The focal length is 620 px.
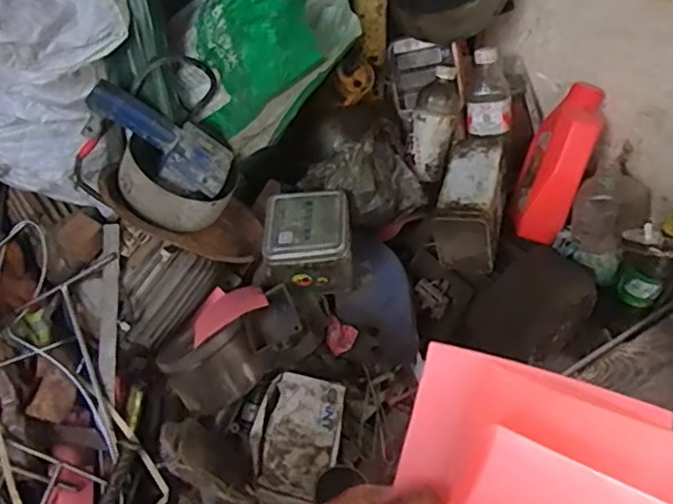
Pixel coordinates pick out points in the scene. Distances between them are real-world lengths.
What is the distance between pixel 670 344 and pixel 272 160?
81.1 cm

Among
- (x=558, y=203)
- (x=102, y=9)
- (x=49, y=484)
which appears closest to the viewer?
(x=102, y=9)

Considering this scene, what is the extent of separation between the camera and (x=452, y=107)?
3.046 feet

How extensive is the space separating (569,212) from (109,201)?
65.4 cm

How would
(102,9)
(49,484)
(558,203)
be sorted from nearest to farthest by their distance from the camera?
(102,9) → (49,484) → (558,203)

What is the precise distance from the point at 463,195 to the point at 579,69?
0.270 m

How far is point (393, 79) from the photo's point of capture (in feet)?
3.189

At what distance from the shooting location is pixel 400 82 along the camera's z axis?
974 millimetres

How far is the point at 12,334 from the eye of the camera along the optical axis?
2.973ft

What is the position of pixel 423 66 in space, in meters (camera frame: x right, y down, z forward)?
(0.135, -0.293, 0.961)

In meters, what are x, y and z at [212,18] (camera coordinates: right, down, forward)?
(-0.164, -0.310, 0.786)

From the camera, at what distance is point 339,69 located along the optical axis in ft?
2.889

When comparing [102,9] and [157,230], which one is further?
[157,230]

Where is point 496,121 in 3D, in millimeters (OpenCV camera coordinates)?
(243, -202, 955)

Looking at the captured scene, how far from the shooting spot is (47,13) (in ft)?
2.529

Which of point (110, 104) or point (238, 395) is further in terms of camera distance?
point (238, 395)

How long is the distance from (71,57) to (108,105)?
0.262 feet

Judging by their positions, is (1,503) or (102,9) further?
(1,503)

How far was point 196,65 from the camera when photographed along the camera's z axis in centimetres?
80.7

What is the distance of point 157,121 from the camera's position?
818 mm

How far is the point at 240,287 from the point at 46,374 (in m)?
0.307

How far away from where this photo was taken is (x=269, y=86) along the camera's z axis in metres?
0.741

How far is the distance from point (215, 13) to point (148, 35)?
0.333 feet
